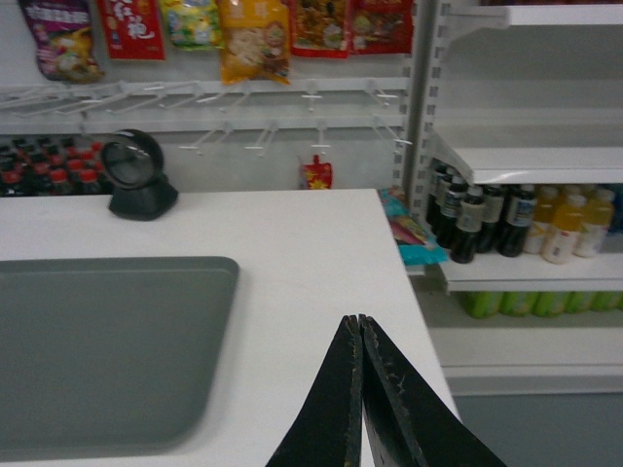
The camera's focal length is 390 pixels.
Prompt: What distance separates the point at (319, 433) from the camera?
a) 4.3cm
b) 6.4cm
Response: b)

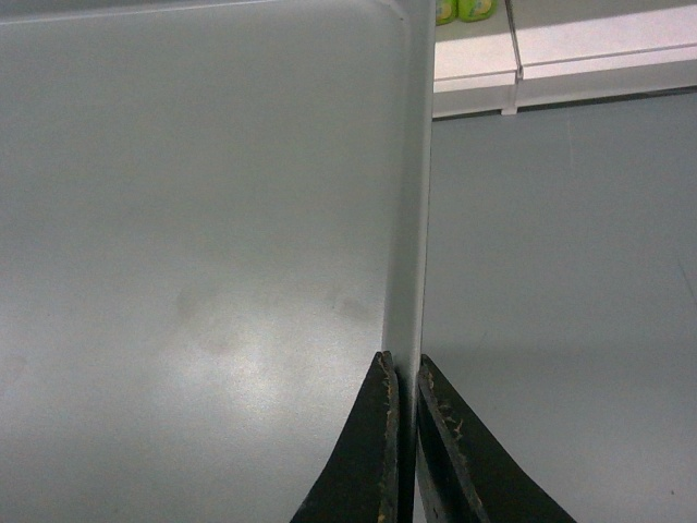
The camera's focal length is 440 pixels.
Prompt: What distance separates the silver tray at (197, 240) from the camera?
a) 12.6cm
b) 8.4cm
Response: a)

